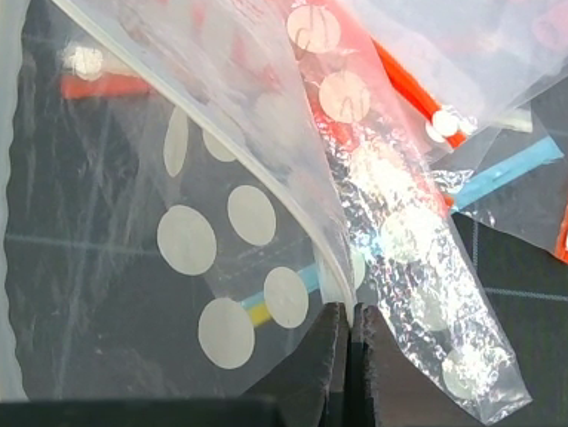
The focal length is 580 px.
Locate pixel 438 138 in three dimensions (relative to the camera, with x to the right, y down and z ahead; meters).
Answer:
(0.086, -0.042, 0.318)

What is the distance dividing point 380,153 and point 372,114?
0.023m

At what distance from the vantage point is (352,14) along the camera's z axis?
1.135 ft

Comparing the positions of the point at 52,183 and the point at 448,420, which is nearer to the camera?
the point at 448,420

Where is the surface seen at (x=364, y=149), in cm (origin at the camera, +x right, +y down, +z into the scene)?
(4.4, -3.5, 31.8)

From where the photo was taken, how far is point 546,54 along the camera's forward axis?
1.175ft

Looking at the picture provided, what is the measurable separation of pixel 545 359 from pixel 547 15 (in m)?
0.220

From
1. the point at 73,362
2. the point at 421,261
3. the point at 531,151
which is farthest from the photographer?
the point at 531,151

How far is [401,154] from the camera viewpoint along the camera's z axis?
31.7 centimetres

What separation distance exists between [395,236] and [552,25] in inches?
7.17

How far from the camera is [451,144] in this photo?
1.047ft

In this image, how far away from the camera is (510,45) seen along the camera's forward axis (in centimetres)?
35.6

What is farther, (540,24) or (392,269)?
(540,24)

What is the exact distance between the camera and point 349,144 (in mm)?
320

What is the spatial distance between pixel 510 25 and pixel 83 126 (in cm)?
26.0

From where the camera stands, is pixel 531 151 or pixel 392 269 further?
pixel 531 151

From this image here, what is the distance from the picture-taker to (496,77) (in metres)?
0.347

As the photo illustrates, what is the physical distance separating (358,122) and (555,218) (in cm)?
13.5

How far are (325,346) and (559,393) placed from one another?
0.264 m

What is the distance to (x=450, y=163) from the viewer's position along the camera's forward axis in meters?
0.323

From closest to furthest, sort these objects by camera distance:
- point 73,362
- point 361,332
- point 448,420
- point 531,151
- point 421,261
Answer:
point 448,420 → point 361,332 → point 73,362 → point 421,261 → point 531,151

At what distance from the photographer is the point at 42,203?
0.307 metres

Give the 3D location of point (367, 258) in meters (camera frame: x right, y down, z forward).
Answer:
(0.045, 0.025, 0.313)
